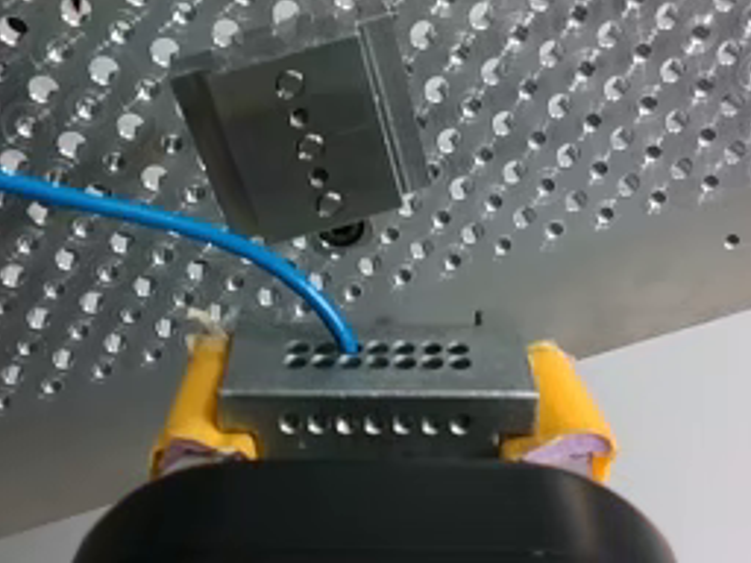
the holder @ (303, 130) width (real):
4.3 centimetres.
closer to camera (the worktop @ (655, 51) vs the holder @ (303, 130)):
The holder.
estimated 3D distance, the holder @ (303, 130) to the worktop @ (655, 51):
17.2 centimetres.
